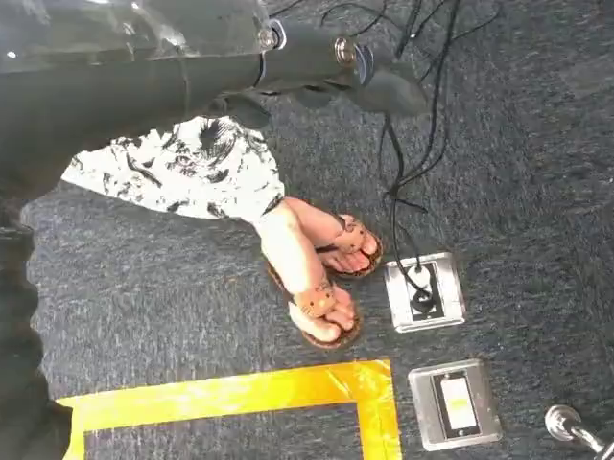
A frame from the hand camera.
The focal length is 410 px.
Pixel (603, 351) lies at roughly 61 cm from the camera.
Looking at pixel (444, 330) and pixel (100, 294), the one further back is pixel (100, 294).
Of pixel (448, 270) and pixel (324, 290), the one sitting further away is pixel (448, 270).
